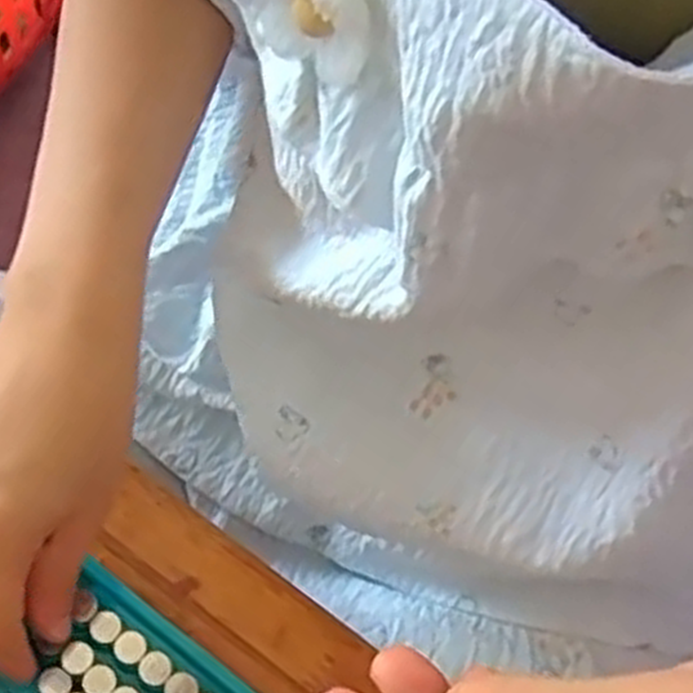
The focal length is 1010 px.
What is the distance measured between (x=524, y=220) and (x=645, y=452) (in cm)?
8.5

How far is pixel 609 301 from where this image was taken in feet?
1.03

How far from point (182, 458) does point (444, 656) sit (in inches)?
5.15

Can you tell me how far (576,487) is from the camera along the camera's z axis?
0.34 meters

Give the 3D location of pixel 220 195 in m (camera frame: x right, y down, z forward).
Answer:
(-0.053, -0.062, 0.418)

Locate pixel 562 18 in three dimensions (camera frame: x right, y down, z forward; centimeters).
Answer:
(3.9, -6.1, 20.3)

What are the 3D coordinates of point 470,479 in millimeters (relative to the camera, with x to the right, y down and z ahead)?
(41, 46, 359)

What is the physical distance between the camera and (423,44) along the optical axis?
0.754ft

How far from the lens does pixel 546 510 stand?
0.35m

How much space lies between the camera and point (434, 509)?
36.0 cm

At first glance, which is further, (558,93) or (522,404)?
(522,404)

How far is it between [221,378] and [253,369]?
2.6 centimetres

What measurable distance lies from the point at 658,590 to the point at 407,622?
0.09 m

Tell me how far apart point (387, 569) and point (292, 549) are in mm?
41

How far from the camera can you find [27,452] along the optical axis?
0.29m

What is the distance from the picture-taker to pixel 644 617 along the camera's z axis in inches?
15.45

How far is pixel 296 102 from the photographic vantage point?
29.2 centimetres

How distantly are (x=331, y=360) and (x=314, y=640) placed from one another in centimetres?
9.9

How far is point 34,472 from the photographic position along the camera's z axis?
0.29 metres
